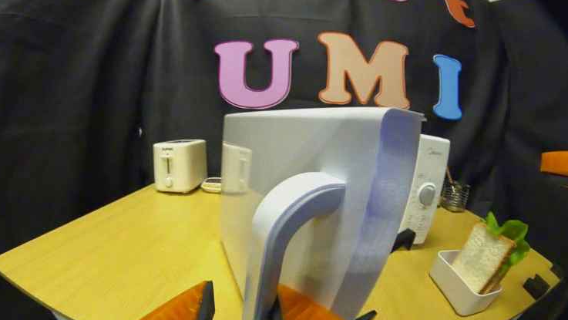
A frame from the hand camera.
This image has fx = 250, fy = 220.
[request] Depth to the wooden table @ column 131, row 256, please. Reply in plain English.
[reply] About 31.7 cm from the camera.
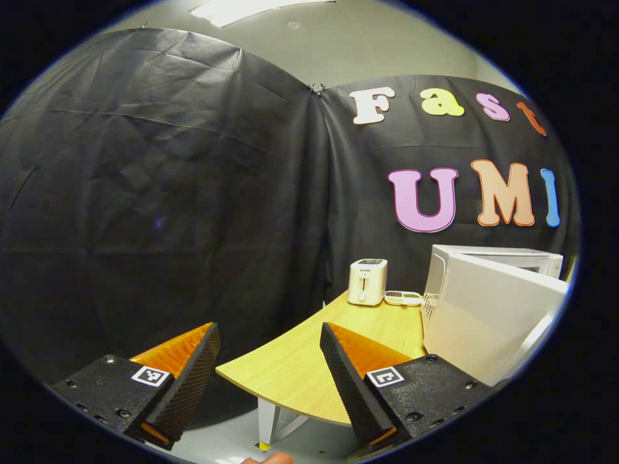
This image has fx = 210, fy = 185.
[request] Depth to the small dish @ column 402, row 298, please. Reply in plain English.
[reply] About 73.7 cm from the camera.
